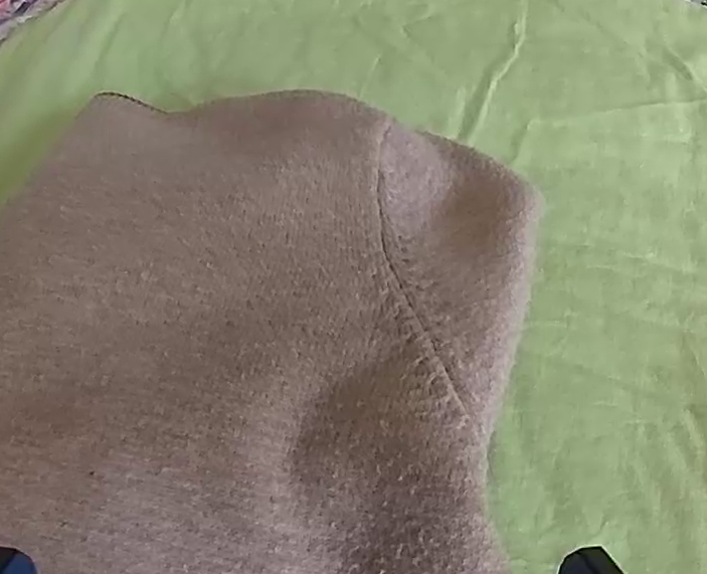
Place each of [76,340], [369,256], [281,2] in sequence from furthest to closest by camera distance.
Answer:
[281,2] > [369,256] > [76,340]

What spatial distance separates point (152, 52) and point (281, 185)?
0.830 ft

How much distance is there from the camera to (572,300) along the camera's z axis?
0.857ft

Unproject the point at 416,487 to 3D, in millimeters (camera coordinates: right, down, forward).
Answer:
(17, 50, 150)

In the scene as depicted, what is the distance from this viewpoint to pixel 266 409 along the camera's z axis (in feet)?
0.555

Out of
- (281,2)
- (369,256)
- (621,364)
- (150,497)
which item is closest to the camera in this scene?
(150,497)

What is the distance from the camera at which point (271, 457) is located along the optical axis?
0.162m

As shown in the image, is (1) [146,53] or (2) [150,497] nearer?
(2) [150,497]

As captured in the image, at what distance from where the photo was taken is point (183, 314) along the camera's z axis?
0.633 ft

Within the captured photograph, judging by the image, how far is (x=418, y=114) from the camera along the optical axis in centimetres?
33.6

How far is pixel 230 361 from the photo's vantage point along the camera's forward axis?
0.180 meters

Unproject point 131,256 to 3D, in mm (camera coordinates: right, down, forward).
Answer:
(-77, -12, 206)

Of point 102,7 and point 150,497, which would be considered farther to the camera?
point 102,7

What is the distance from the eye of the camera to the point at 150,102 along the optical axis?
0.381 m

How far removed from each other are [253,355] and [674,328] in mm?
187

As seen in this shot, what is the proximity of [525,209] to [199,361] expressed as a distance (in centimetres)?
13.5

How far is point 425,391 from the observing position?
0.550ft

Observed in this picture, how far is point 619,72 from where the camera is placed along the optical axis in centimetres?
35.0

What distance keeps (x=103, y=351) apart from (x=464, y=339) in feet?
0.365

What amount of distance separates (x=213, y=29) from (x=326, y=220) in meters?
0.270

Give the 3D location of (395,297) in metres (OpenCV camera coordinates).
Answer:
(0.013, 0.003, 0.196)

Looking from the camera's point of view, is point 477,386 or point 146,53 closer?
point 477,386
